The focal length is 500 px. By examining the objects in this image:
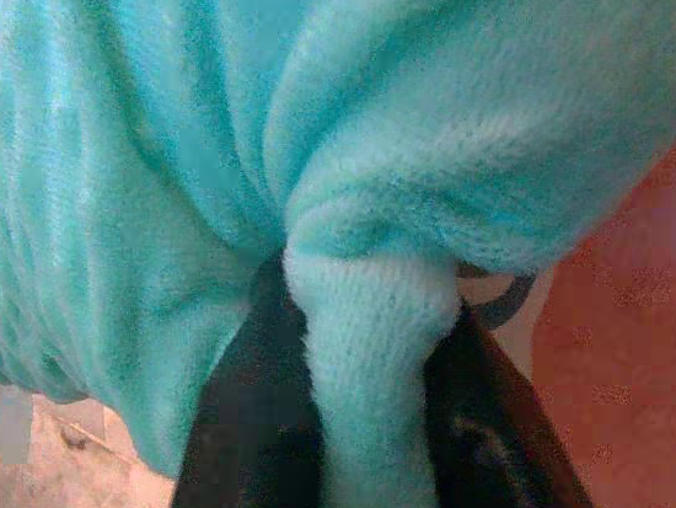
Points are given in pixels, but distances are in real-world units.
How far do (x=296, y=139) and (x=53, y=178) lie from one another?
5.4 cm

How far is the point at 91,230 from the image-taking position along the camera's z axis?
85mm

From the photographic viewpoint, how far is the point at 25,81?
0.301ft

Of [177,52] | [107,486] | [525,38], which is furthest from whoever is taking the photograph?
[107,486]

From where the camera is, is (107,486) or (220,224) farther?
(107,486)

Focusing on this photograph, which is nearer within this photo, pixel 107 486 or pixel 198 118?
pixel 198 118

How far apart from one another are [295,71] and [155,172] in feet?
0.123

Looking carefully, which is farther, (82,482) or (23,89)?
(82,482)

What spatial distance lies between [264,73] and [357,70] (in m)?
0.017

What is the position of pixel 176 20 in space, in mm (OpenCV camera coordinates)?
(-24, -35, 72)

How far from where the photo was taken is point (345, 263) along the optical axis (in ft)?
0.193

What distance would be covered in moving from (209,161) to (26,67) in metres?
0.042

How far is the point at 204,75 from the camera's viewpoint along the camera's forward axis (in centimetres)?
7.5

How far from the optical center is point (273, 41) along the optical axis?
6.5cm

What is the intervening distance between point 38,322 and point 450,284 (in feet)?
0.355

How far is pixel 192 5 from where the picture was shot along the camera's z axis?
70 mm

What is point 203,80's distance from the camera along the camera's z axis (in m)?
0.075

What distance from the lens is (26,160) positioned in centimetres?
9.5

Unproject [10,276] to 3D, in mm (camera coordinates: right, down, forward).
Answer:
(-81, 5, 120)

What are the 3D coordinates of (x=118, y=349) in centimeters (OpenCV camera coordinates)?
(-4.0, 1.7, 8.9)

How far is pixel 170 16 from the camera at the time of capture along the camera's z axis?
72 mm

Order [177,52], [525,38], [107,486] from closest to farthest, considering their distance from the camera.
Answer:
1. [525,38]
2. [177,52]
3. [107,486]

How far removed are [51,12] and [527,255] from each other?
0.084 m
